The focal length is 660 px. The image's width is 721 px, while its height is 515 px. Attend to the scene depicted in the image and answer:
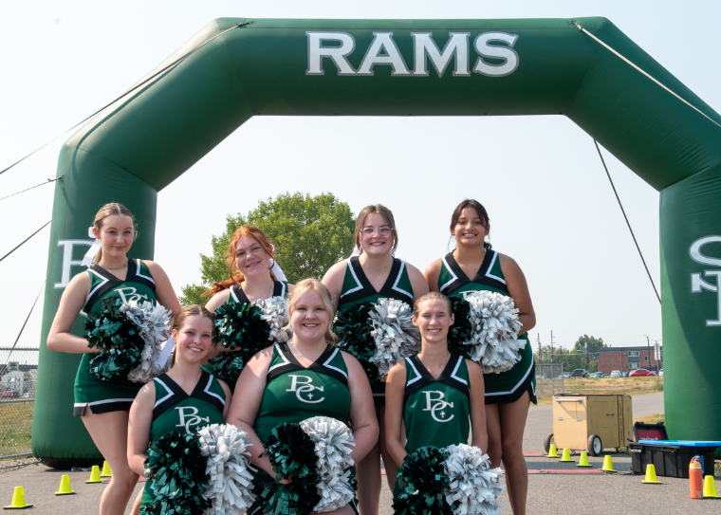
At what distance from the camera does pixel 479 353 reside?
11.8 ft

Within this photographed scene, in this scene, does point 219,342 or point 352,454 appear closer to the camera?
point 352,454

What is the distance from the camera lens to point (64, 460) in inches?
275

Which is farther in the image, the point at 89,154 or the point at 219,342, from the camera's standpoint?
the point at 89,154

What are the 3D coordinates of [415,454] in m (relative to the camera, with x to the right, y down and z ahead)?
(0.25, 0.90, 2.99)

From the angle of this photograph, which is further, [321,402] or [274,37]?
[274,37]

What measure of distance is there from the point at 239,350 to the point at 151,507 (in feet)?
3.10

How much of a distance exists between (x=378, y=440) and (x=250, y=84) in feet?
15.3

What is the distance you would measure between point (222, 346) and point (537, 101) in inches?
200

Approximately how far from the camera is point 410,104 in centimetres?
723

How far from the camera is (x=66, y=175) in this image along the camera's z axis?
23.1 feet

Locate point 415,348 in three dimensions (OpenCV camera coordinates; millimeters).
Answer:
(304, 507, 3650)

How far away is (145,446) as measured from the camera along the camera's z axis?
310 cm

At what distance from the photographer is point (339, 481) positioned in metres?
2.89

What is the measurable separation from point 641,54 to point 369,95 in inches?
118

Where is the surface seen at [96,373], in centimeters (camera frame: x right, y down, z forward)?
(-135, 59, 334)

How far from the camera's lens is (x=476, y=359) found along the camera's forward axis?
3.64 metres

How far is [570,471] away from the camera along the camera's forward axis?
7.79m

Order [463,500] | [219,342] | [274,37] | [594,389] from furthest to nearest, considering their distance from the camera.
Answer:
[594,389], [274,37], [219,342], [463,500]

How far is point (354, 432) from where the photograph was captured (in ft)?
10.3

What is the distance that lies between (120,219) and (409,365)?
69.5 inches

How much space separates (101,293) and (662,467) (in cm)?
643

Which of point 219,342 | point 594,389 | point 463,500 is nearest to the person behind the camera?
point 463,500
